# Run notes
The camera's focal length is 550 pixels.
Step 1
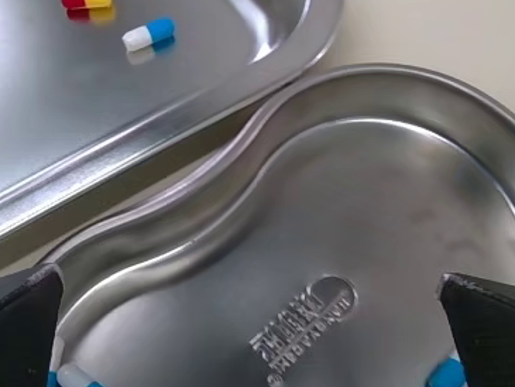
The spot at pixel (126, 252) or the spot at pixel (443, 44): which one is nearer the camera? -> The spot at pixel (126, 252) is nearer the lens.
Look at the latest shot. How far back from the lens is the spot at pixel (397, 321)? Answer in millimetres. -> The camera is 164 mm from the spot at pixel (397, 321).
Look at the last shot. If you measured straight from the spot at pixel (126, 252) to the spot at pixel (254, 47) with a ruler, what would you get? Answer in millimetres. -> Best guess: 100 mm.
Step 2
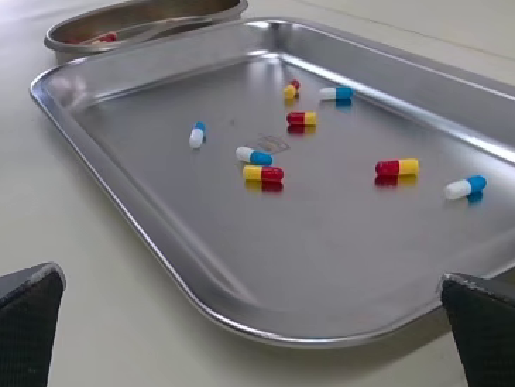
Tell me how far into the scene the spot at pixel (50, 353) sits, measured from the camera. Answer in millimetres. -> It's roughly 88 mm from the lens.
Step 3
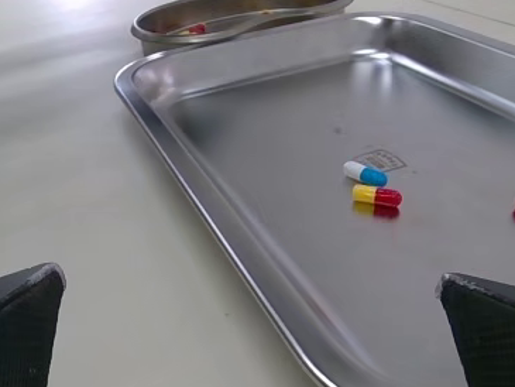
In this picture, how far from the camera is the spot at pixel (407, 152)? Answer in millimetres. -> The spot at pixel (407, 152) sits about 276 mm away.
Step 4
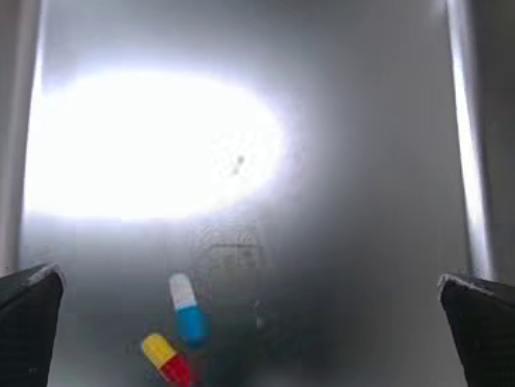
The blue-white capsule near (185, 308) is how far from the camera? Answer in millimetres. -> 176 mm or so.
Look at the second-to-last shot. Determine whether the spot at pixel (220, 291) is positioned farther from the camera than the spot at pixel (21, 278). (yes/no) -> Yes
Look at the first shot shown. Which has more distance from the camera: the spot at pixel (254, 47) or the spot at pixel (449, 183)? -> The farther one is the spot at pixel (254, 47).
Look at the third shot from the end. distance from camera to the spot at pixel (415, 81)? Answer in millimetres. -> Looks like 341 mm.
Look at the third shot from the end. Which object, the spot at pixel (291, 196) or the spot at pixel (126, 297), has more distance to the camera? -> The spot at pixel (291, 196) is deeper.
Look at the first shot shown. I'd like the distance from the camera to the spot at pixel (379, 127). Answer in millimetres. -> Maybe 195 mm.
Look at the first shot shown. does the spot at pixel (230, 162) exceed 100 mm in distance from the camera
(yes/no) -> Yes
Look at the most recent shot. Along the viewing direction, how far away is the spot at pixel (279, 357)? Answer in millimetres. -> It's 176 mm away.
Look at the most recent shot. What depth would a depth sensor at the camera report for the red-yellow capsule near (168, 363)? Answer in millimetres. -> 170 mm from the camera.
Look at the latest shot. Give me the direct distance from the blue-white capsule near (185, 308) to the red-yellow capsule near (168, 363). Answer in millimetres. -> Around 19 mm, point to point.
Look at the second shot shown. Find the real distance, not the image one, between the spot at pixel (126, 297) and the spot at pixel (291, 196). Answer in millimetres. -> Around 97 mm.
